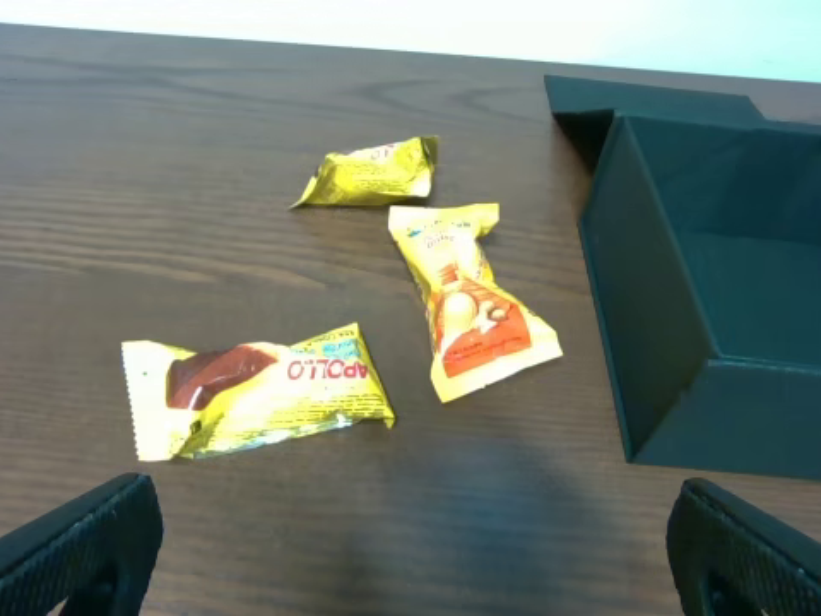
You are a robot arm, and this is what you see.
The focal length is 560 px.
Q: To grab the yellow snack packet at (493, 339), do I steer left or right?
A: Right
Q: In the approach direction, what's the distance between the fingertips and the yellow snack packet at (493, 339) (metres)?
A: About 0.169m
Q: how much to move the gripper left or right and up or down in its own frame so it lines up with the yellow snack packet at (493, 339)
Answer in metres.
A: Right by 0.041m, down by 0.062m
